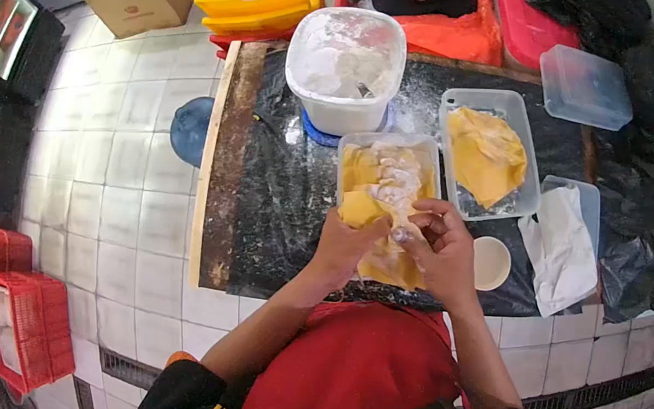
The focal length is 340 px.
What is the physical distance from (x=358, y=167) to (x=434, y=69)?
277 millimetres

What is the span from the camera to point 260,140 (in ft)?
2.078

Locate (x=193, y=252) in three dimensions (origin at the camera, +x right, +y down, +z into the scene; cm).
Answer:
(-25.9, 9.2, 61.2)

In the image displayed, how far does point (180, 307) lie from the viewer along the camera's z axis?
4.749 feet

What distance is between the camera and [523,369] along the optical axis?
1.316 m

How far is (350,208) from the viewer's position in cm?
39.3

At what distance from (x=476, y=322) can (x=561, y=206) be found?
1.095 feet

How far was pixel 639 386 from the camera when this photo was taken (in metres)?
1.215

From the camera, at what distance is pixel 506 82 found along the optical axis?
61.1cm

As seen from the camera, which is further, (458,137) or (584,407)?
(584,407)

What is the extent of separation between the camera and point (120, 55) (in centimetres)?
169.8

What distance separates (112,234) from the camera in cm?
154.3

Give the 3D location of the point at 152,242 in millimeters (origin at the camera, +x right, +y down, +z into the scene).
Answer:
(-879, 192, 1521)

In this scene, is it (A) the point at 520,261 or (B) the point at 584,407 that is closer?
(A) the point at 520,261

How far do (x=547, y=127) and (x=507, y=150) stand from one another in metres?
0.146

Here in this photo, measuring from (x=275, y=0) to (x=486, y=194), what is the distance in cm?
67.1

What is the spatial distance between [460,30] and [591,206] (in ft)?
1.769

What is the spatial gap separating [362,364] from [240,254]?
335 millimetres

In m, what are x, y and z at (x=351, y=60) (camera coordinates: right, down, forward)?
(0.037, -0.254, 0.559)

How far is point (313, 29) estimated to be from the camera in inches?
18.83
